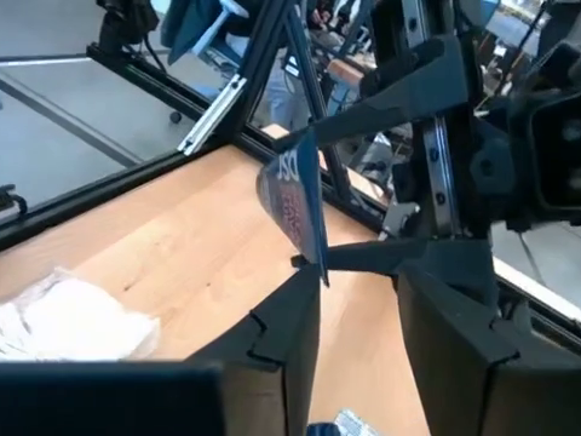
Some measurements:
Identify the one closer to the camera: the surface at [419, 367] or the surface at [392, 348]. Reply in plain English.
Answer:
Looks like the surface at [419, 367].
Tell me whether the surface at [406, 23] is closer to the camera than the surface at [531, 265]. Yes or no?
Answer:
Yes.
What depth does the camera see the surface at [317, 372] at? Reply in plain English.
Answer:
It's 37 centimetres away.
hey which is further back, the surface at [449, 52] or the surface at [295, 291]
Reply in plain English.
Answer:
The surface at [449, 52] is more distant.
